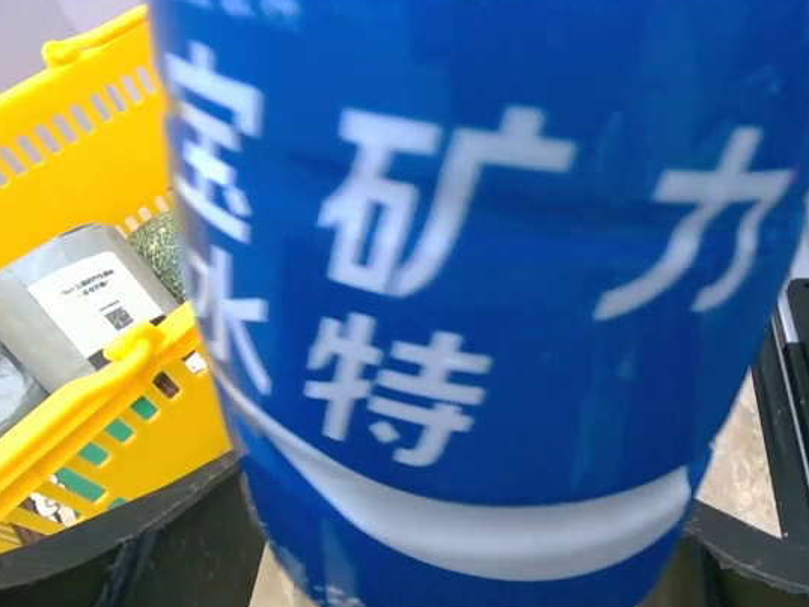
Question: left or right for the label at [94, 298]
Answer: Left, I think.

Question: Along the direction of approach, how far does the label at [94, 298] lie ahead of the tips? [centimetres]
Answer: Roughly 21.4 centimetres ahead of the tips.

